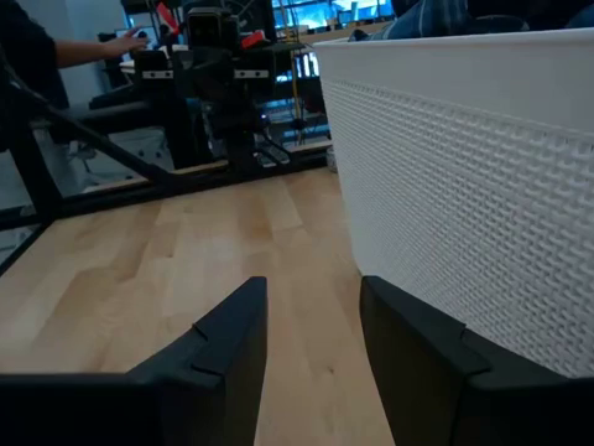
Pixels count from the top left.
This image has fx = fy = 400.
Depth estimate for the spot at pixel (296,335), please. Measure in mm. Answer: Approximately 344 millimetres
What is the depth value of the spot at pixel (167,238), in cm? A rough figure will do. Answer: Approximately 56 centimetres
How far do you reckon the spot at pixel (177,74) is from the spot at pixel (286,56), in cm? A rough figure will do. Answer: Approximately 15 centimetres
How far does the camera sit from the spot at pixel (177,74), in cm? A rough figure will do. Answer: Approximately 51 centimetres
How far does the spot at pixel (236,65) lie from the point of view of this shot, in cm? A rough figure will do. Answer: Approximately 54 centimetres
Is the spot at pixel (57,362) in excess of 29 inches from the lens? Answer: Nope
